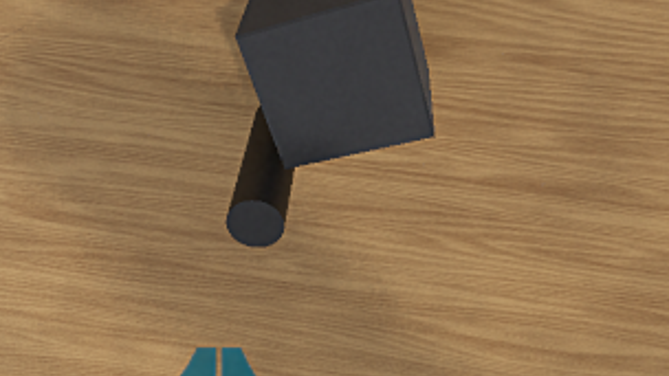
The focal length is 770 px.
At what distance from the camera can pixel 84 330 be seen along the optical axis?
37.6cm

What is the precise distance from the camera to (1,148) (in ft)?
1.036

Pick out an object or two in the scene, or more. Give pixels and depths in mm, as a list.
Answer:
- cylinder (260, 190): 246 mm
- cube (337, 56): 232 mm

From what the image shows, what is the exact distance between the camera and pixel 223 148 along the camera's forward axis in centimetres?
31.1

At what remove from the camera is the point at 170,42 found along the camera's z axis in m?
0.285

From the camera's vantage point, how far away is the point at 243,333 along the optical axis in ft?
1.213

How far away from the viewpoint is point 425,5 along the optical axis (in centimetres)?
27.4

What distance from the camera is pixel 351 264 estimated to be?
342 millimetres

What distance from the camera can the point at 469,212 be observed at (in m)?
0.322
